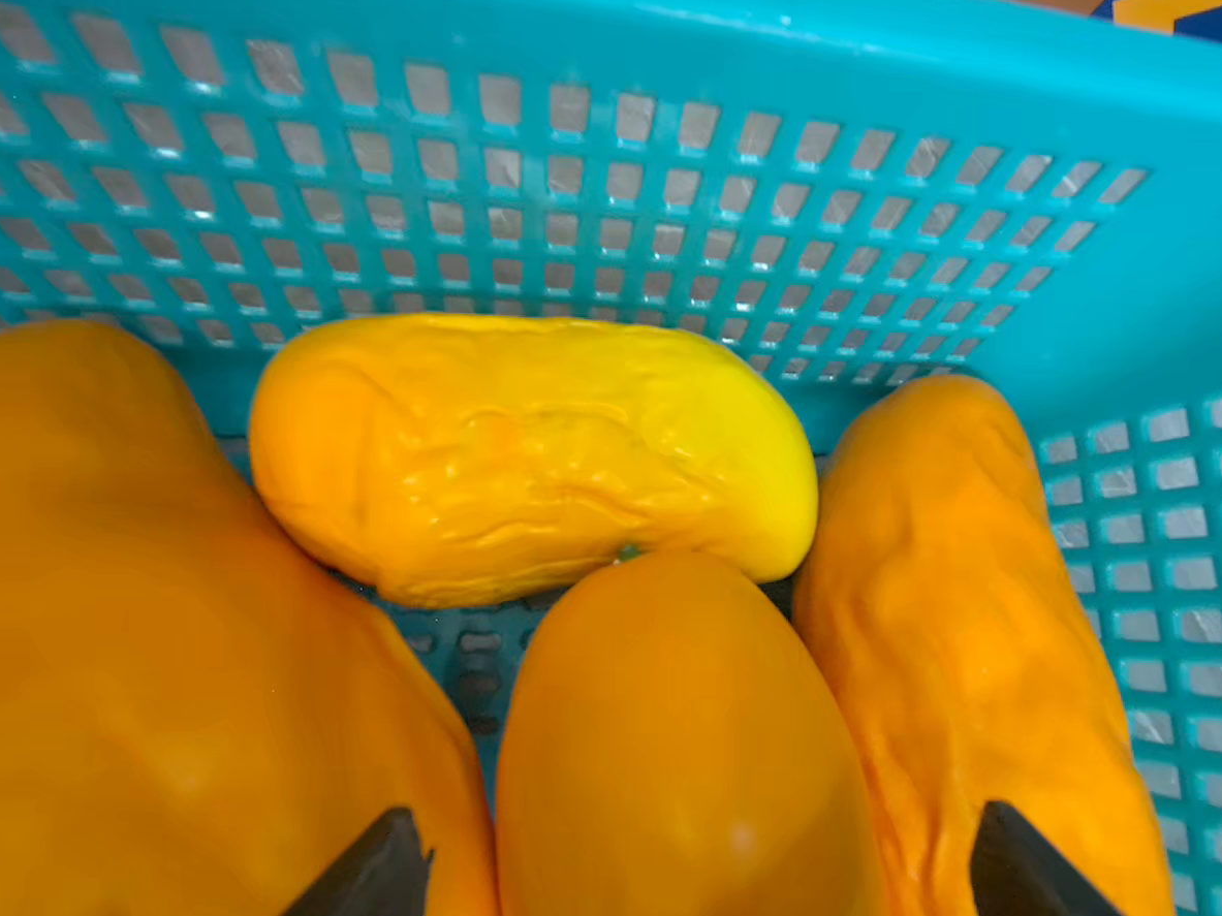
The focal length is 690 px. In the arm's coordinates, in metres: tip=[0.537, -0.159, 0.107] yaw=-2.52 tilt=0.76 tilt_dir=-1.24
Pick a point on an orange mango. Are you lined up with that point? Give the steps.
Orange mango: at (678, 699)
Where the gripper would land if lowered straight down: (696, 833)
Offset right in the picture: about -0.001 m
Offset up in the picture: about 0.017 m
Picture right, in the arm's axes = (cos(yaw), sin(yaw)) = (cos(-2.52), sin(-2.52)) = (-0.813, -0.582)
Picture up, in the arm's axes = (-sin(yaw), cos(yaw)) = (0.582, -0.813)
Move = offset right * picture right + offset up * picture up = -0.001 * (-0.813, -0.582) + 0.017 * (0.582, -0.813) = (0.011, -0.013) m
Target = tip + move = (0.537, -0.159) + (0.011, -0.013) = (0.548, -0.172) m
Length of the move = sqrt(0.011^2 + (-0.013)^2) = 0.017 m
Lined up (within 0.02 m)? 0.017 < 0.02, so yes
